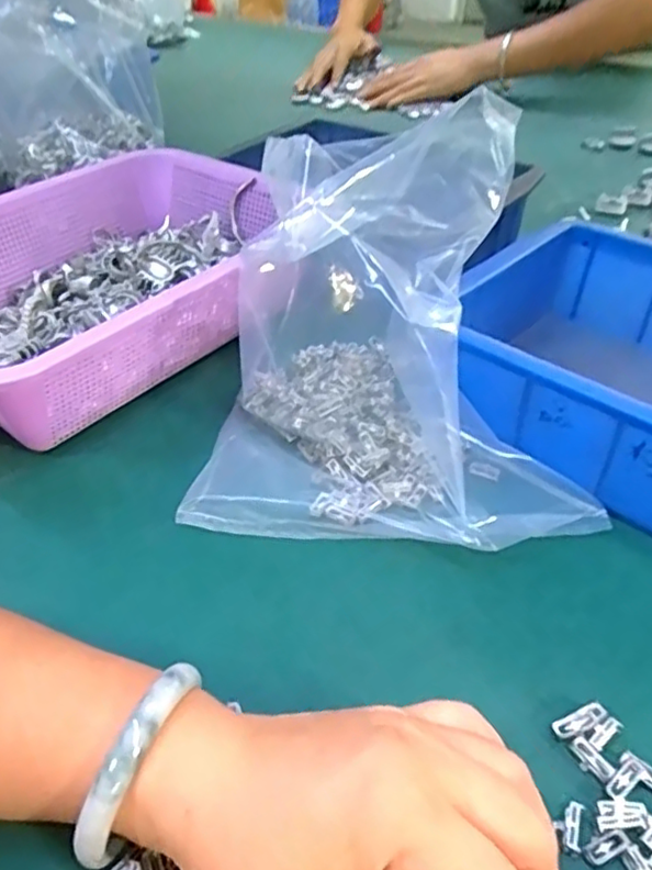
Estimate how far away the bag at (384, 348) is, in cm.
35.9
